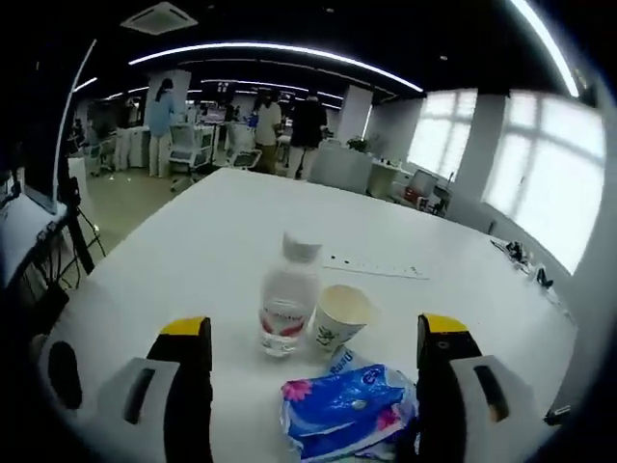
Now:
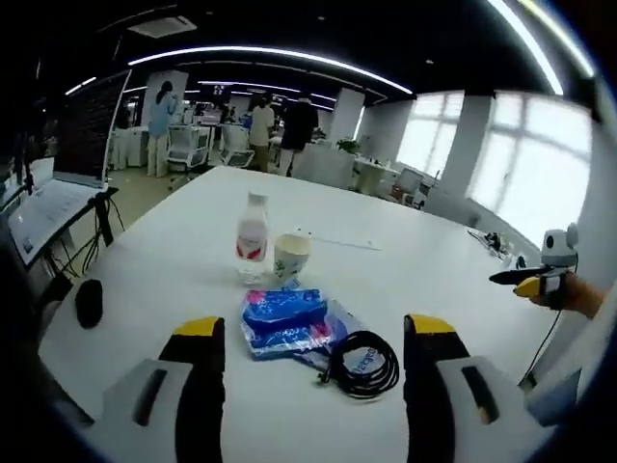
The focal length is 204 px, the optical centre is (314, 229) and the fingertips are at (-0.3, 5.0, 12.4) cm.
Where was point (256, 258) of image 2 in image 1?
[295, 335]
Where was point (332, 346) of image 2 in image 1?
[400, 432]
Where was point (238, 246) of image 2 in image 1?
[264, 320]
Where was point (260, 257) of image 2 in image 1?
[301, 332]
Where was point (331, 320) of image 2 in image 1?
[402, 407]
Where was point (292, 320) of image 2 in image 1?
[355, 424]
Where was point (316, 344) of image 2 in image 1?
[382, 436]
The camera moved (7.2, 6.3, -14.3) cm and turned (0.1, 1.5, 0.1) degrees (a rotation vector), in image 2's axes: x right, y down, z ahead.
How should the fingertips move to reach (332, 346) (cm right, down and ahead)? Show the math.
Same point in image 1: (400, 432)
Lens distortion: too large to triangulate
Depth ~ 27.0 cm
Right of the camera ~ 2.6 cm
Down from the camera ~ 17.6 cm
From the fingertips = (right, down, depth) - fingertips = (2.6, 17.6, 27.0) - (-0.3, 5.0, 12.4) = (2.9, 12.6, 14.6) cm
If I closed now, would that point be between the fingertips? no
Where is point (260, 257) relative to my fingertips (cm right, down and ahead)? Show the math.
Same point in image 1: (301, 332)
Lens distortion: too large to triangulate
Depth ~ 33.9 cm
Right of the camera ~ -9.2 cm
Down from the camera ~ 4.6 cm
From the fingertips = (right, down, depth) - fingertips = (-9.2, 4.6, 33.9) - (-0.3, 5.0, 12.4) = (-8.9, -0.4, 21.5) cm
If I closed now, would that point be between the fingertips? no
